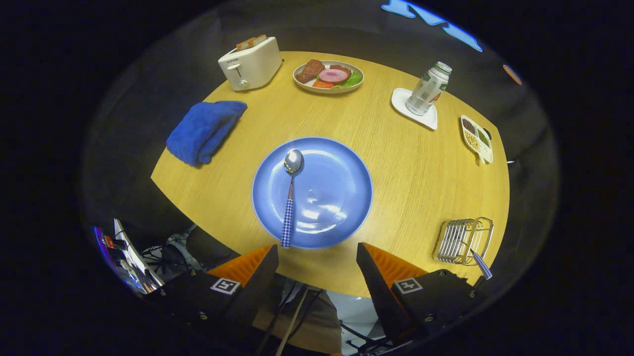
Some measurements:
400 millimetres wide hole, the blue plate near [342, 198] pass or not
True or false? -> True
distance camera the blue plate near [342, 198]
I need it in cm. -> Around 28.4 centimetres
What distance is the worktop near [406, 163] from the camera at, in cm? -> Around 30.5 centimetres
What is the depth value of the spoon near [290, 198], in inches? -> Around 11.0 inches
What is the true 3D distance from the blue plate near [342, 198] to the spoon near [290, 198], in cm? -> Around 9.1 centimetres
